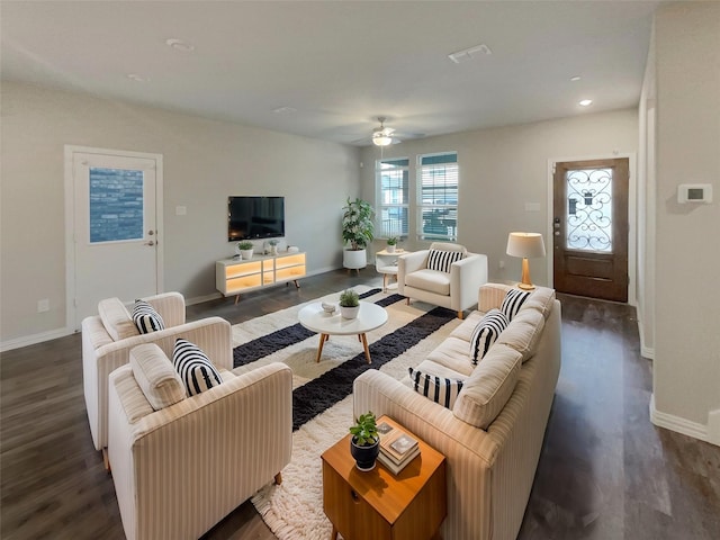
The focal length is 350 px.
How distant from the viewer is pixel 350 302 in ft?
10.6

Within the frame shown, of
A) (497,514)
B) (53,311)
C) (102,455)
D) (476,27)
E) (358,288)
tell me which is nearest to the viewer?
(497,514)

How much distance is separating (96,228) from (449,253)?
4.44 metres

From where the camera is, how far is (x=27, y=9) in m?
2.21

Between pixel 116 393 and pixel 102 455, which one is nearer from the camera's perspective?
pixel 116 393

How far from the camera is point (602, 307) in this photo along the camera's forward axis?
184 inches

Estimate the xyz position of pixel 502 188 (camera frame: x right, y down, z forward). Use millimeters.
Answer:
(2340, -1341, 5742)

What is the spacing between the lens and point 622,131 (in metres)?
4.66

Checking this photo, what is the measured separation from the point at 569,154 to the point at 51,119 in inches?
254

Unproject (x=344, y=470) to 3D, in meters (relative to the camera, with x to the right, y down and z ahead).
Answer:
(-0.06, 0.75, 1.30)

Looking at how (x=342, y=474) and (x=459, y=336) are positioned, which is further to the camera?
(x=459, y=336)

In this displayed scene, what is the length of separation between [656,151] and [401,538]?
261 cm

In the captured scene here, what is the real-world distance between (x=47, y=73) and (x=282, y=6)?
2650 mm

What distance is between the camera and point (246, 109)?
459cm

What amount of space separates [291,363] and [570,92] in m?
4.22

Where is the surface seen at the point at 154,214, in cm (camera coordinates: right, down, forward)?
(-272, -74, 462)

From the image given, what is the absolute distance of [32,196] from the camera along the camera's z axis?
3.65m

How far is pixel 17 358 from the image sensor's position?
3.33 metres

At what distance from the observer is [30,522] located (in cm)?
161

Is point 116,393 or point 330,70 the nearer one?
point 116,393

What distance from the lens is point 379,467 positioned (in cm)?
129

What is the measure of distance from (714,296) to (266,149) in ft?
18.6

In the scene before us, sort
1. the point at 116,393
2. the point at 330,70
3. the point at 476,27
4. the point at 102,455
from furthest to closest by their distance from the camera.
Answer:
the point at 330,70
the point at 476,27
the point at 102,455
the point at 116,393
